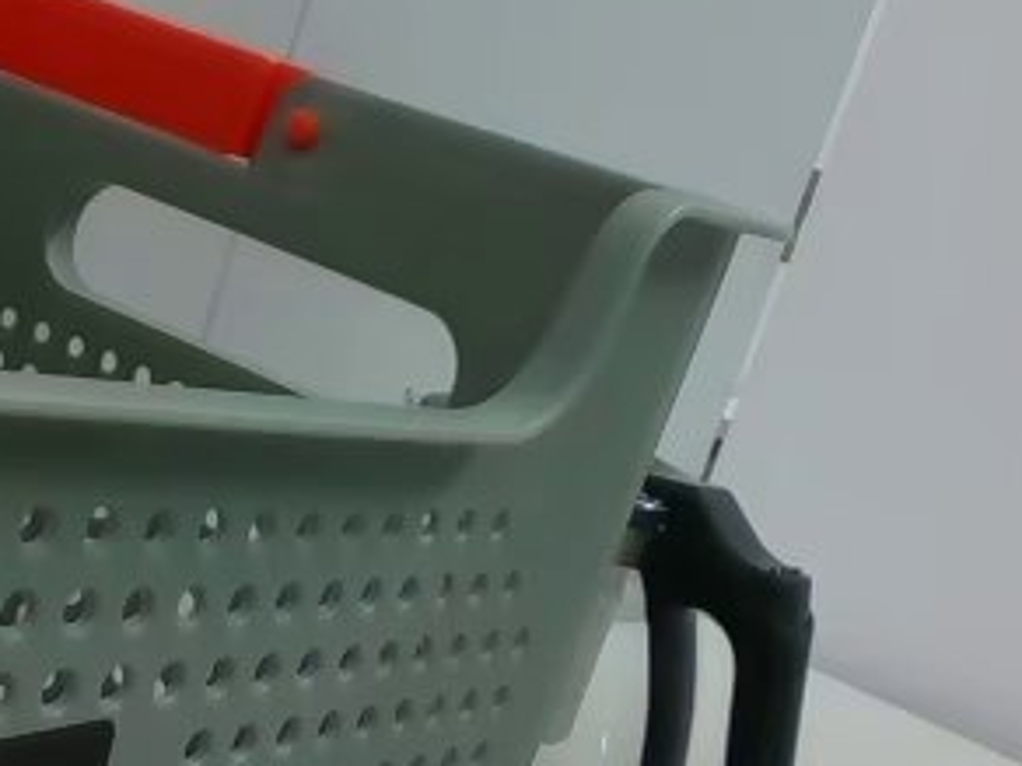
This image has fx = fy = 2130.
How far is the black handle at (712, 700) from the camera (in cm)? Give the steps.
True size ≈ 3.9 cm
Edge pixels: (653, 697), (800, 705)
Size in the image = √((800 - 653)² + (705 - 697)²) = 147 px
Depth = focal length · true size / size in the image = 2130 · 3.9 / 147 = 56.5 cm
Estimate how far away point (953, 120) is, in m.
0.913
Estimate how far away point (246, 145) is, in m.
0.450
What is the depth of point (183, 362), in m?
0.461
